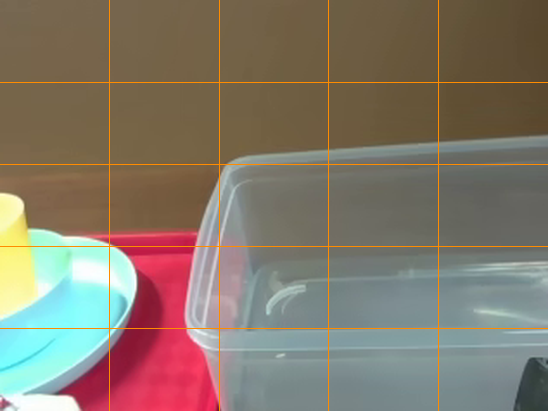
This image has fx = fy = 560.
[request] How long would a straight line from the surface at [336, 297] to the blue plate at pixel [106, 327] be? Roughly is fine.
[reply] 6 inches.
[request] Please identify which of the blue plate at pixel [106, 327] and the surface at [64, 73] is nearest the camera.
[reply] The blue plate at pixel [106, 327].
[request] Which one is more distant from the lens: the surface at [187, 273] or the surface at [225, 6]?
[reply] The surface at [225, 6].
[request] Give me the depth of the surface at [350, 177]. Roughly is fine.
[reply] 15 inches.
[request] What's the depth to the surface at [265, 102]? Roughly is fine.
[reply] 24 inches.
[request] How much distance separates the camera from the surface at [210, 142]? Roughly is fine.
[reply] 25 inches.
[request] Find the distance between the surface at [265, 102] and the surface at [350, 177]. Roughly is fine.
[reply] 10 inches.
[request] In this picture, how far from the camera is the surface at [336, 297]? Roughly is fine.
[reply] 16 inches.
